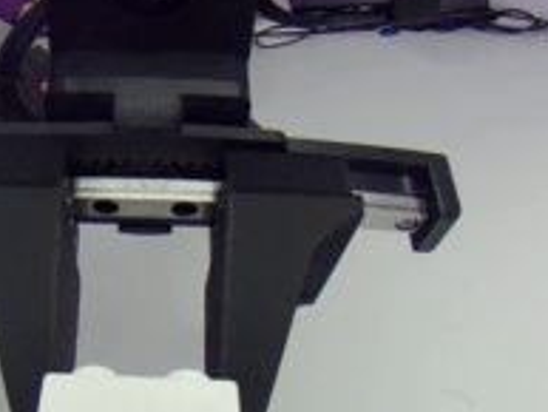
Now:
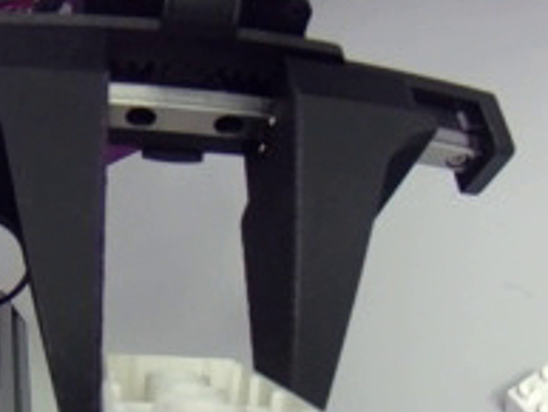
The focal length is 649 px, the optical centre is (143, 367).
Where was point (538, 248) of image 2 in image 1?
[485, 351]
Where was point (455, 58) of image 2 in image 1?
[427, 133]
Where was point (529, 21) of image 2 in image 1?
[506, 99]
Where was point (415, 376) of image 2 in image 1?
out of view
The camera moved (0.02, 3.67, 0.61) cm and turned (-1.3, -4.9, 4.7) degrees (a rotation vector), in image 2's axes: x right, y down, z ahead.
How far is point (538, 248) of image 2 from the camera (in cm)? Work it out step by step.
In image 1: (485, 351)
Lens distortion: too large to triangulate
Estimated depth ≈ 35.0 cm
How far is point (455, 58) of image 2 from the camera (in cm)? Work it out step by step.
In image 1: (427, 133)
Lens distortion: too large to triangulate
Estimated depth ≈ 55.3 cm
